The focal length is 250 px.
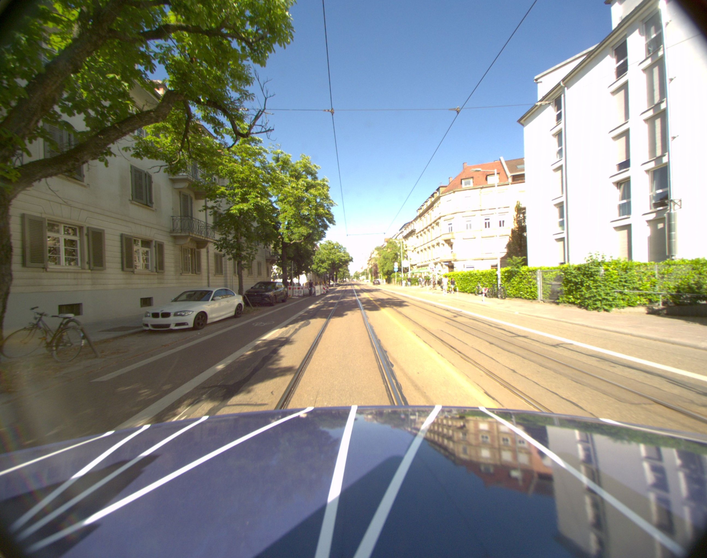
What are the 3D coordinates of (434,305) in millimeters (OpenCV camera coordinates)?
(4423, 1290, 13833)

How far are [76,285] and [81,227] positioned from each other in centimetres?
221

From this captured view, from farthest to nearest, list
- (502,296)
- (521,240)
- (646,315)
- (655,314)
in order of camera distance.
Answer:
(521,240) > (502,296) > (655,314) > (646,315)

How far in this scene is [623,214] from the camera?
48.4ft

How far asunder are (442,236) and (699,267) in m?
32.4

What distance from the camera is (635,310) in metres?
9.82

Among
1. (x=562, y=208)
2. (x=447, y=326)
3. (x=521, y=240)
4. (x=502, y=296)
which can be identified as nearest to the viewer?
(x=447, y=326)

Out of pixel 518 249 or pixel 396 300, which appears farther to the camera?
pixel 518 249

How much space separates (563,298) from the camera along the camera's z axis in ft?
38.6

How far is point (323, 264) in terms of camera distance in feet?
152

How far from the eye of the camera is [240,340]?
7321 millimetres

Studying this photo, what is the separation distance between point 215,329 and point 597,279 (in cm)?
1508

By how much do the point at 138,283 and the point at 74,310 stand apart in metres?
2.83

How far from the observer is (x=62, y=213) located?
28.9ft

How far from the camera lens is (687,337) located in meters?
6.18

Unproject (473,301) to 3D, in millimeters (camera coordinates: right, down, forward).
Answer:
(7496, 1233, 15660)

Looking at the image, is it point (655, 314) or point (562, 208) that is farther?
point (562, 208)

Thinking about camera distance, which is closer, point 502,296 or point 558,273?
point 558,273

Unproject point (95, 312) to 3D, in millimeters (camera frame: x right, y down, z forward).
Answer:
(-10235, 1208, 9790)

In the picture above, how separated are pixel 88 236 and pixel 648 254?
86.4ft

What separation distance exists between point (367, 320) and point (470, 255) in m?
35.2

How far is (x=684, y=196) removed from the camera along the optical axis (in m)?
11.7

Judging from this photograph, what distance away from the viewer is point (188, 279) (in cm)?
1552
